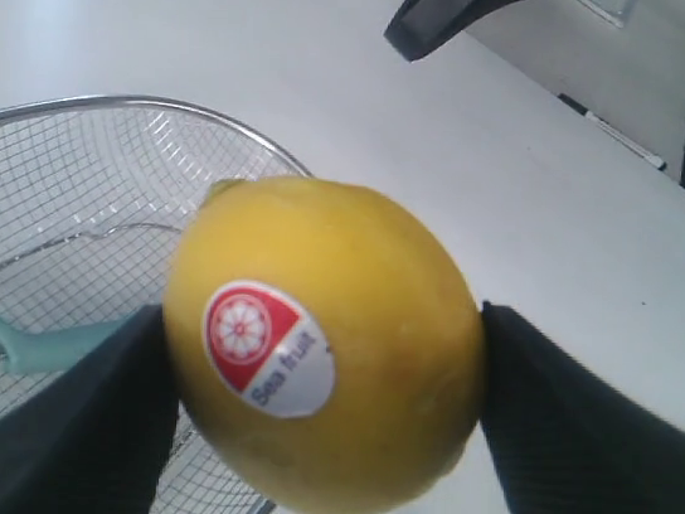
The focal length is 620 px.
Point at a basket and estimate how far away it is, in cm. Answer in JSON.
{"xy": [56, 205], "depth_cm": 34.9}
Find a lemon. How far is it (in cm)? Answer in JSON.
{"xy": [324, 324], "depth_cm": 9.2}
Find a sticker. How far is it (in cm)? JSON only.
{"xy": [265, 344], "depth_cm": 9.2}
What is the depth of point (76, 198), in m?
0.35
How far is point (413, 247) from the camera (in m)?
0.10
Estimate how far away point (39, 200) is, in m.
0.35
